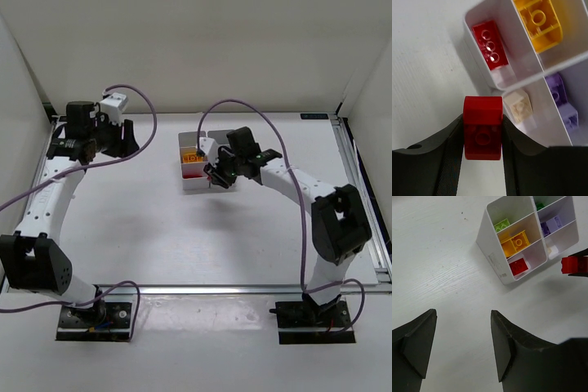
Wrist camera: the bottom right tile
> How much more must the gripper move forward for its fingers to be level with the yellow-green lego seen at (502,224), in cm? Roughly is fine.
29 cm forward.
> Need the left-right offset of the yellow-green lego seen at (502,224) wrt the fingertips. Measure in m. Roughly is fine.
Around 0.08 m to the right.
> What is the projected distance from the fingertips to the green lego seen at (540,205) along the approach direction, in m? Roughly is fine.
Something like 0.35 m.
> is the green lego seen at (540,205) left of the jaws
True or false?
False
